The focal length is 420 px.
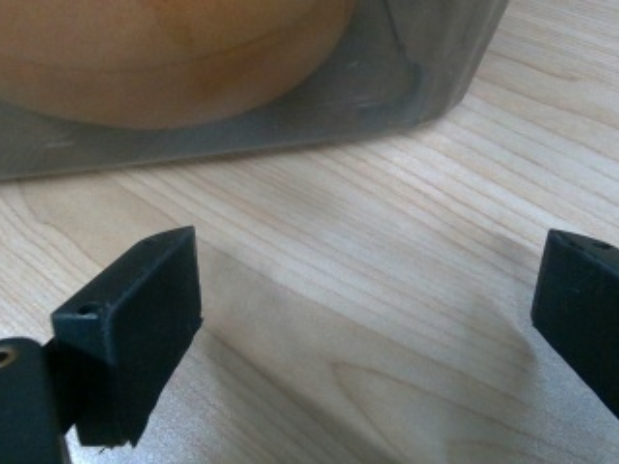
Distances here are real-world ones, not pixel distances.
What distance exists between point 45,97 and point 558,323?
0.398 ft

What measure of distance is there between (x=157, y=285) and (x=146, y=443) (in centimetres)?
4.8

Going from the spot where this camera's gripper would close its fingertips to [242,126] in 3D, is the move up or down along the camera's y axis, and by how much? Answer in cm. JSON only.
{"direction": "up", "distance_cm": 3.7}

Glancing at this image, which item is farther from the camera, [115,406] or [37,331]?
[37,331]

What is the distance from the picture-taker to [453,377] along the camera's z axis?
0.099 m

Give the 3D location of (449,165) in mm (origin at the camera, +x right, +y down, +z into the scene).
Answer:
(44, -21, 128)

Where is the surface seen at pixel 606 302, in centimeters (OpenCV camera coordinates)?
(5.1, 1.2, 6.9)

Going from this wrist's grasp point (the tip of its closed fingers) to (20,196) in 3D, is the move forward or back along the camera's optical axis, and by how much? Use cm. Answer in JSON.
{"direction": "forward", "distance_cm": 2.1}

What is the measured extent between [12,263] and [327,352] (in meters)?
0.093

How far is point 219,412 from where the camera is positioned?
0.099 metres

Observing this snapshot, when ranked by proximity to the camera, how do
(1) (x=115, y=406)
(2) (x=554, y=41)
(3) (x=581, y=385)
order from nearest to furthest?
(1) (x=115, y=406)
(3) (x=581, y=385)
(2) (x=554, y=41)

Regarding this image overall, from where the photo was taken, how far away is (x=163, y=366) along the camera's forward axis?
0.246 feet

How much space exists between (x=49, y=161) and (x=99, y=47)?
0.175ft

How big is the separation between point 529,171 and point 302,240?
0.072 m

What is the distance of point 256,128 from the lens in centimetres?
12.3

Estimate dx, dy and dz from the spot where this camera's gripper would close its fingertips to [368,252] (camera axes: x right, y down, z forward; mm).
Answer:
(4, -1, 4)

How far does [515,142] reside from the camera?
131 millimetres

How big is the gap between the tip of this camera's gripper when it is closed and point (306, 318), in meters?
0.021

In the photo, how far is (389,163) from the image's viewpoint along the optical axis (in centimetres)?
13.0

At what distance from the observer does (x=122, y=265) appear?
0.073 m

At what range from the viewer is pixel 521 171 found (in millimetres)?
126

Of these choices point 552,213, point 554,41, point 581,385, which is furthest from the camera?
point 554,41

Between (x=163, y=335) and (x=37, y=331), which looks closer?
(x=163, y=335)

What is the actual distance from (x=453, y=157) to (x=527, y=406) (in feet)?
0.239

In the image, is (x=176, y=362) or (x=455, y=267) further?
(x=455, y=267)

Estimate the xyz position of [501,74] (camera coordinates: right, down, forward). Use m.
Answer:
(0.068, -0.056, 0.146)

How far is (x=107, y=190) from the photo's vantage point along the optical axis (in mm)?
132
